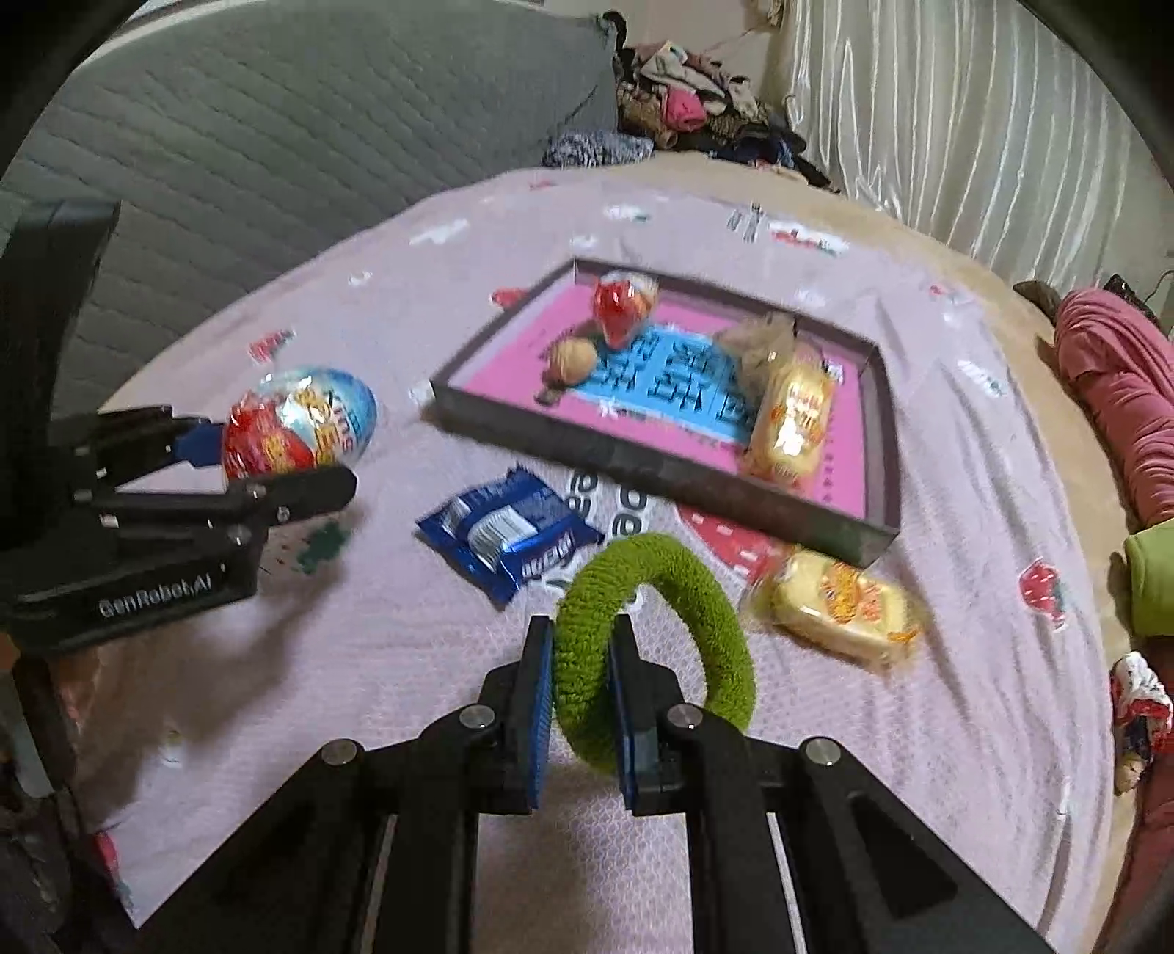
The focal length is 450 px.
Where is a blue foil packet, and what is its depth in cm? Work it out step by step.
Pixel: (503, 531)
Edge pixels: (457, 565), (560, 498)
Span in pixels = sqrt((560 - 457)^2 + (565 - 498)^2) = 123 px
Actual span: about 6.2 cm
Depth = focal length * actual span / span in pixels = 450 * 6.2 / 123 = 22.7 cm
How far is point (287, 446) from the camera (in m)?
0.135
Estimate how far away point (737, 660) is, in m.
0.122
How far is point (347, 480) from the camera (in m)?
0.157
